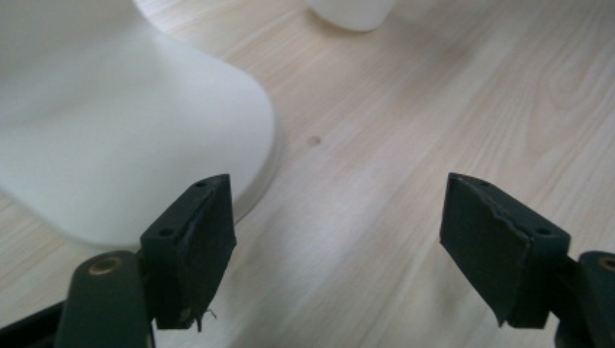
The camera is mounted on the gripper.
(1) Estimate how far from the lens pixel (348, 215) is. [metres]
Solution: 0.129 m
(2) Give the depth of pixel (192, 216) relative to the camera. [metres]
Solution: 0.071 m
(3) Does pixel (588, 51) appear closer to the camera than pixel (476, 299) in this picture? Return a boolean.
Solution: false
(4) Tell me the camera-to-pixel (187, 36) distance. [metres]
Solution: 0.189 m
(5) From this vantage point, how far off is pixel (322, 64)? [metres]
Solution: 0.177 m
